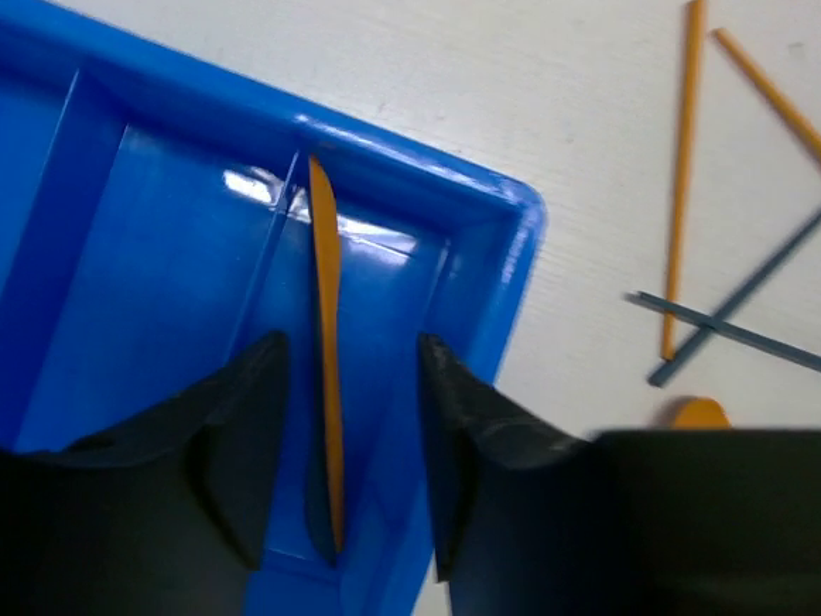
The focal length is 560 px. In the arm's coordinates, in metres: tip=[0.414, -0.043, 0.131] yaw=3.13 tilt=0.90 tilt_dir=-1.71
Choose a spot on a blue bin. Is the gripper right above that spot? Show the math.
Blue bin: pixel (122, 238)
Spot straight below the gripper: (325, 320)
Offset right in the picture ≈ -0.092 m
Offset up in the picture ≈ 0.038 m
Picture right, in the arm's axes = (cos(yaw), sin(yaw)) = (cos(3.13), sin(3.13)) = (-1.000, 0.012)
Picture up, in the arm's axes = (-sin(yaw), cos(yaw)) = (-0.012, -1.000)
Move = offset right * picture right + offset up * picture up = -0.092 * (-1.000, 0.012) + 0.038 * (-0.012, -1.000) = (0.092, -0.039) m
Goal = tip + move = (0.414, -0.043) + (0.092, -0.039) = (0.506, -0.082) m
Distance to move = sqrt(0.092^2 + (-0.039)^2) = 0.100 m
Lined up (within 0.02 m)? 0.100 >= 0.02, so no
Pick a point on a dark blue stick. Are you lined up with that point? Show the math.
Dark blue stick: pixel (662, 375)
Spot straight below the gripper: (325, 320)
Offset right in the picture ≈ 0.176 m
Offset up in the picture ≈ -0.031 m
Picture right, in the arm's axes = (cos(yaw), sin(yaw)) = (cos(3.13), sin(3.13)) = (-1.000, 0.012)
Picture up, in the arm's axes = (-sin(yaw), cos(yaw)) = (-0.012, -1.000)
Move = offset right * picture right + offset up * picture up = 0.176 * (-1.000, 0.012) + (-0.031) * (-0.012, -1.000) = (-0.176, 0.033) m
Goal = tip + move = (0.414, -0.043) + (-0.176, 0.033) = (0.238, -0.010) m
Distance to move = sqrt((-0.176)^2 + 0.033^2) = 0.179 m
Lined up (within 0.02 m)? 0.179 >= 0.02, so no
